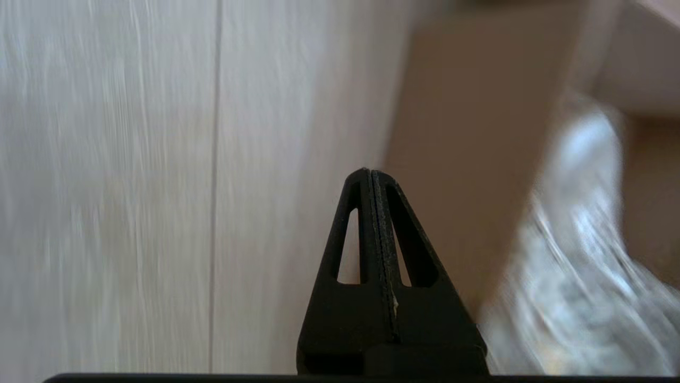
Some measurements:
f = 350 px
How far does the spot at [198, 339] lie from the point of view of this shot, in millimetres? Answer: Around 229 mm
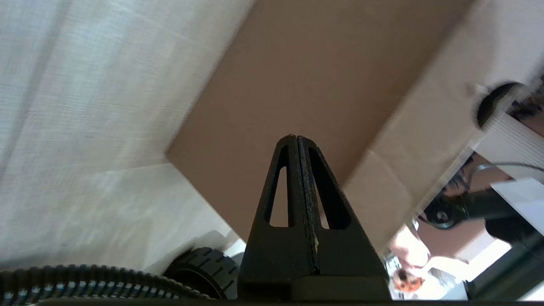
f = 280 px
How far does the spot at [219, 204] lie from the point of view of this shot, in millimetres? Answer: Around 193 mm
